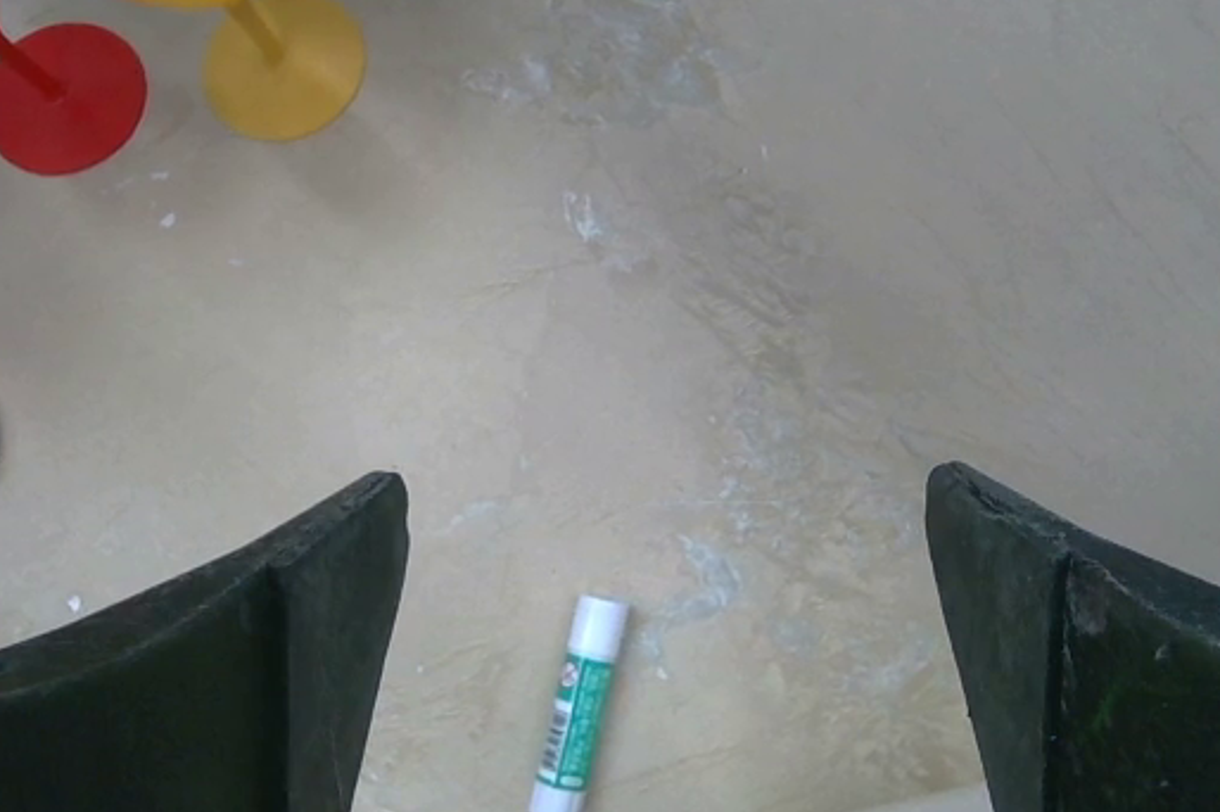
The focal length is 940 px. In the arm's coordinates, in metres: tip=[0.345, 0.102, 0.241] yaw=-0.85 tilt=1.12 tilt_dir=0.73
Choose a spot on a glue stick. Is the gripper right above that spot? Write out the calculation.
Glue stick: pixel (596, 627)
Going straight down, the gripper lands at: (670, 551)
Offset right in the picture ≈ -0.028 m
Offset up in the picture ≈ -0.029 m
Picture right, in the arm's axes = (cos(yaw), sin(yaw)) = (cos(-0.85), sin(-0.85)) = (0.660, -0.751)
Picture up, in the arm's axes = (-sin(yaw), cos(yaw)) = (0.751, 0.660)
Move = offset right × picture right + offset up × picture up = -0.028 × (0.660, -0.751) + (-0.029) × (0.751, 0.660) = (-0.040, 0.002) m
New position = tip + move = (0.345, 0.102) + (-0.040, 0.002) = (0.305, 0.104) m
Distance to move = √((-0.040)² + 0.002²) = 0.040 m
Lined up (within 0.02 m)? 0.040 ≥ 0.02, so no
